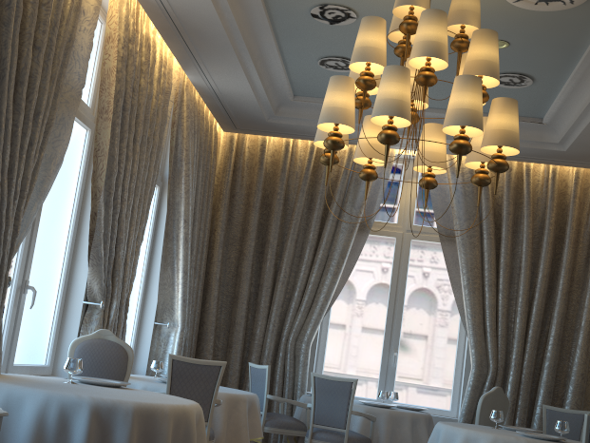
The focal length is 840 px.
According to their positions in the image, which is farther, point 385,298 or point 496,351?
point 385,298

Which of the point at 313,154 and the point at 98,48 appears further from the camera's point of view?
the point at 313,154

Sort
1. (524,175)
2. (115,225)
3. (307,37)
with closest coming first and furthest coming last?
(115,225) < (307,37) < (524,175)

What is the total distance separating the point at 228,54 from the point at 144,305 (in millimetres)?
3199

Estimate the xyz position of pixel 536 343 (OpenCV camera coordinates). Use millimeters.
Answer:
(2921, 1481, 10313)

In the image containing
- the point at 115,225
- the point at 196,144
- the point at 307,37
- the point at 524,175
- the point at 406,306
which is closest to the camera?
the point at 115,225

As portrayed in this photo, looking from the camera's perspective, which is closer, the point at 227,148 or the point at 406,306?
the point at 227,148

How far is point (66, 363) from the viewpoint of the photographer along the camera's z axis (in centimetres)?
551

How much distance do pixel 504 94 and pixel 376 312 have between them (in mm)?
8892

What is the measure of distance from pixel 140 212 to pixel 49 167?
1.96m

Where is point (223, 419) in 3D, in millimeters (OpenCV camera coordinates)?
(-624, 1733, 7334)

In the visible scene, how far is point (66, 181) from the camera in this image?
24.9ft

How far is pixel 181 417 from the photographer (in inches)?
200

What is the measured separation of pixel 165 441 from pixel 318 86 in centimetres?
567

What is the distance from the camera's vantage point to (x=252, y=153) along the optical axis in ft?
37.2

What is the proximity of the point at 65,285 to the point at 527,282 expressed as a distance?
5.78 m

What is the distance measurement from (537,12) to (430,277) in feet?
35.3

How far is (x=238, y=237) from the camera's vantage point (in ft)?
36.7

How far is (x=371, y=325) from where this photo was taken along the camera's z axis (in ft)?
57.1

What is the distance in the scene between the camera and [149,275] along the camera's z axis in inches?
387

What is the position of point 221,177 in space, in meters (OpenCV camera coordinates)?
(-0.97, -0.59, 11.15)

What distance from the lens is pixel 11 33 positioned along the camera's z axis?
202 inches

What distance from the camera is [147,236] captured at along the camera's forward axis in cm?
981
